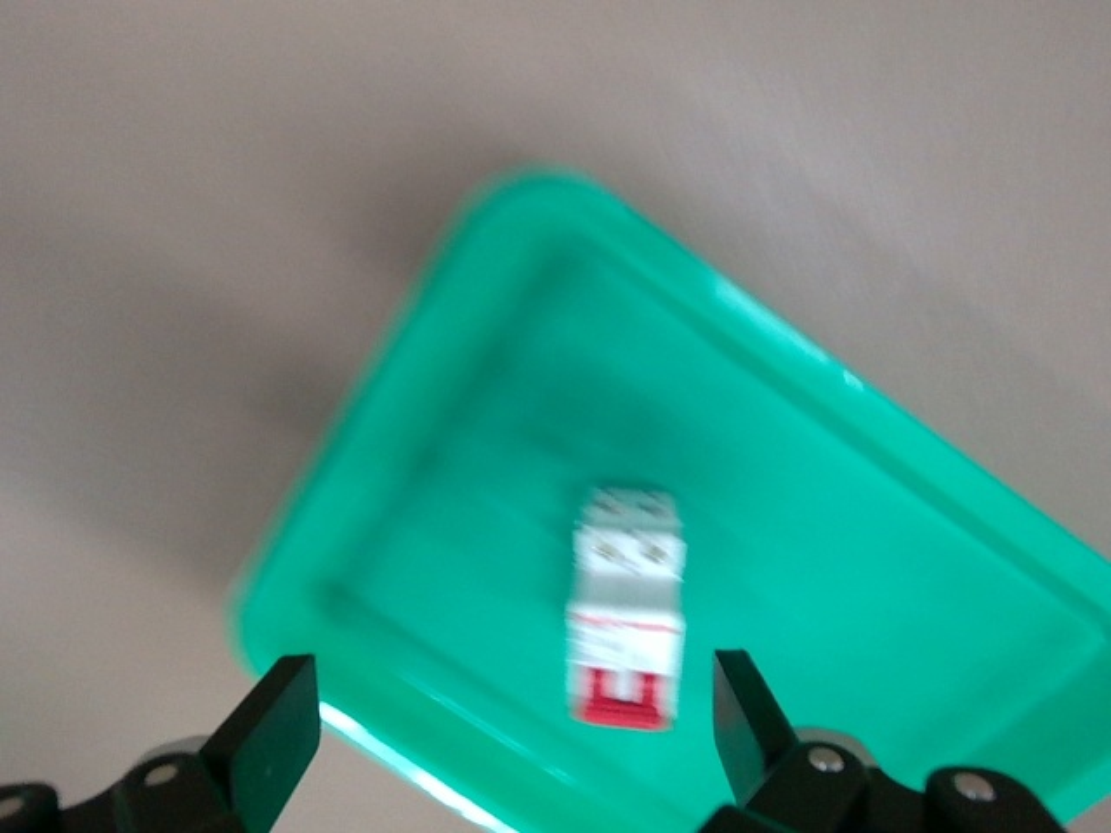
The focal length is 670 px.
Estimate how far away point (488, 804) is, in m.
0.312
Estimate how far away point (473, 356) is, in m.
0.270
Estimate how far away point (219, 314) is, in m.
0.285
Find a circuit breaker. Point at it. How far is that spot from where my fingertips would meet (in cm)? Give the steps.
Where the fingertips would meet: at (515, 663), depth ~ 16.4 cm
Circuit breaker: at (624, 606), depth ~ 22.9 cm
Forward = object depth - fingertip depth = 22.9 - 16.4 = 6.5 cm
Right of the fingertips ~ 3.3 cm
Down from the fingertips ~ 0.4 cm
Straight-line distance = sqrt(forward**2 + right**2 + down**2) = sqrt(6.5**2 + 3.3**2 + 0.4**2) = 7.3 cm
